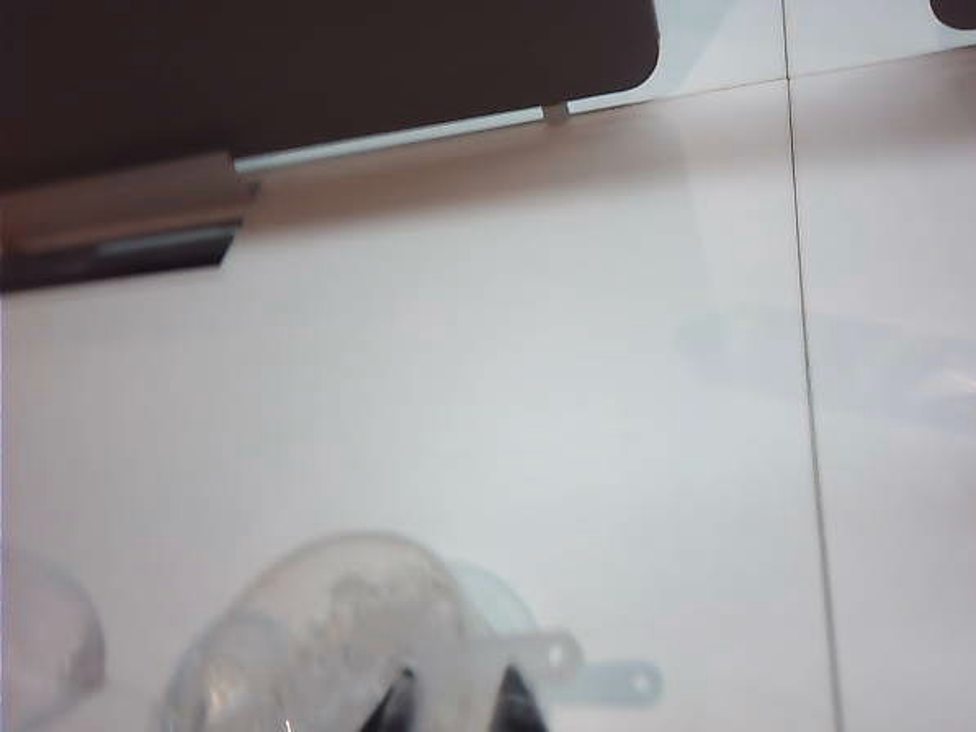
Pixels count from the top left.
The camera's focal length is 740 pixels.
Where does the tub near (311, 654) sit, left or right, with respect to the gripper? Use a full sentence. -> Compared with the jaws, the tub near (311, 654) is off to the left.
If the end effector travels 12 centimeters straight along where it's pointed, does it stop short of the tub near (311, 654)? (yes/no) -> Yes
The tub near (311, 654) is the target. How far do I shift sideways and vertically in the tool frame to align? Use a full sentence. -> Aligning the claw with the tub near (311, 654) in gripper coordinates takes 11.5 centimeters to the left and 25.0 centimeters down.
